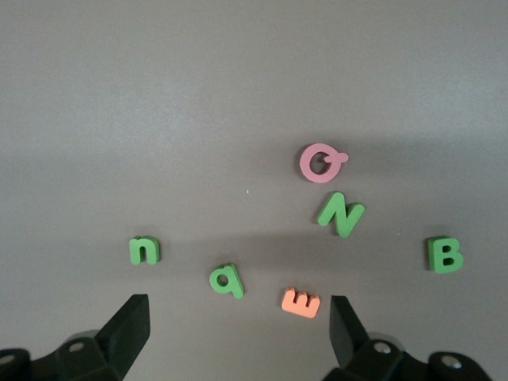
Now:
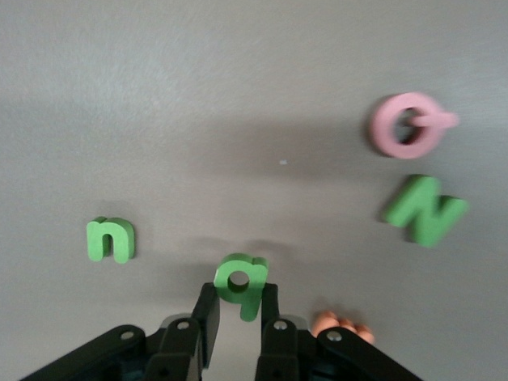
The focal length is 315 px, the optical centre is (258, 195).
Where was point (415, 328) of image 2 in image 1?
[349, 293]
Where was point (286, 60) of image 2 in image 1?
[242, 131]
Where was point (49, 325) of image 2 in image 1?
[107, 312]
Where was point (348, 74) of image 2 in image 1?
[280, 136]
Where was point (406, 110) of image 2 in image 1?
[317, 153]
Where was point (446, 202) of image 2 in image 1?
[352, 207]
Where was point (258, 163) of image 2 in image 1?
[232, 194]
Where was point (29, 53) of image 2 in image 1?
[91, 142]
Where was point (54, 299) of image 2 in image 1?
[109, 293]
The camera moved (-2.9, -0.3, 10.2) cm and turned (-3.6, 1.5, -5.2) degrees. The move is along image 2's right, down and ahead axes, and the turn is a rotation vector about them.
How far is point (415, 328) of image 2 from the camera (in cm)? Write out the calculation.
In image 1: (349, 293)
Lens distortion: small
With the camera's turn undone = (349, 293) rotated by (3.6, -1.5, 5.2) degrees = (330, 278)
Parallax in x = 330 - 415 = -85 px
Pixels from centre = 330 - 258 = 72 px
Depth = (focal length × move right - pixels from centre × move ahead) / parallax = (315 × (-2.9) - 72 × 10.2) / (-85) = (-913.5 - 734.4) / (-85) = -1647.9 / (-85) = 19.4 cm
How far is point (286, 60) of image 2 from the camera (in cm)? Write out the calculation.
In image 1: (242, 131)
Lens distortion: small
With the camera's turn undone = (242, 131) rotated by (3.6, -1.5, 5.2) degrees = (240, 108)
Parallax in y = 108 - 60 = 48 px
Pixels from centre = 108 - 195 = -87 px
Depth = (focal length × move down - pixels from centre × move ahead) / parallax = (315 × (-0.3) - (-87) × 10.2) / 48 = (-94.5 - (-887.4)) / 48 = 792.9 / 48 = 16.5 cm
